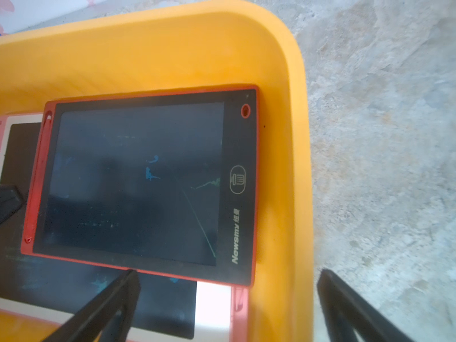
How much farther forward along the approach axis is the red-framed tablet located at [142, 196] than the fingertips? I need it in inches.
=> roughly 2.3in
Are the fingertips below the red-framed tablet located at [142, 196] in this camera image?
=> yes
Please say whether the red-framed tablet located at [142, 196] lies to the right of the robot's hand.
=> no
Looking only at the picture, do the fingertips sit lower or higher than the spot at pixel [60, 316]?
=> higher
